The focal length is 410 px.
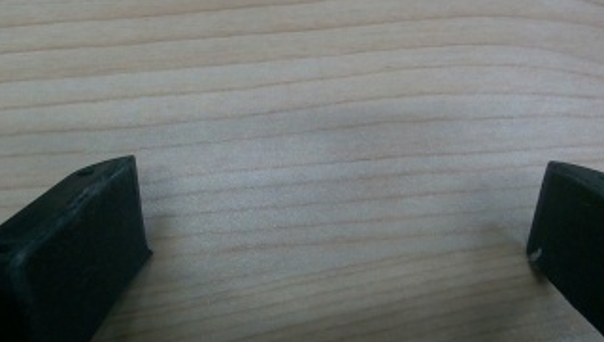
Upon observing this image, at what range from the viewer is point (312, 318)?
92 millimetres

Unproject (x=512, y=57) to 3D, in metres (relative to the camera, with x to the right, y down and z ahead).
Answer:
(0.063, -0.034, 0.122)

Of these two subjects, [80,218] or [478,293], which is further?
[478,293]

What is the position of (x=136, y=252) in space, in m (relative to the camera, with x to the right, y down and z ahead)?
(-0.034, 0.017, 0.085)

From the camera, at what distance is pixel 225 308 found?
93 millimetres

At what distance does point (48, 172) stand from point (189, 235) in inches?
1.66

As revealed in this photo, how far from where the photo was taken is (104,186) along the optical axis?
0.072 meters

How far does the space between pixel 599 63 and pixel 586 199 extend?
2.81 inches

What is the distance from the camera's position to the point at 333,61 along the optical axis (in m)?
0.121

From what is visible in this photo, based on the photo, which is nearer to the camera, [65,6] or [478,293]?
[478,293]

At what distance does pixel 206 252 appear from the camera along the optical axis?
0.098 m

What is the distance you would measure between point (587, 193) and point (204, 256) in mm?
80

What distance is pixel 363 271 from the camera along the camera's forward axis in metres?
0.097

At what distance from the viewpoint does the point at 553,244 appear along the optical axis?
8.2 cm

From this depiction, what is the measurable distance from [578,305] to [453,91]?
0.063 metres

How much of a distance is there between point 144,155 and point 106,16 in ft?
0.171

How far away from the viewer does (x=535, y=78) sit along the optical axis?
11.9cm

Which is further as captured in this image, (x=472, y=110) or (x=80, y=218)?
(x=472, y=110)

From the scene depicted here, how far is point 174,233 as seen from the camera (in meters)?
0.099

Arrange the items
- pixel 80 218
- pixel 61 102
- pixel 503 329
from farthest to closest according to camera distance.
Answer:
pixel 61 102 → pixel 503 329 → pixel 80 218

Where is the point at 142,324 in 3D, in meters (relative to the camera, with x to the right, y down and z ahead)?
(-0.036, 0.034, 0.091)

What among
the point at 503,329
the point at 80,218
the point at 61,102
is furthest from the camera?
the point at 61,102

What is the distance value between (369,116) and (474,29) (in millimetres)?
47
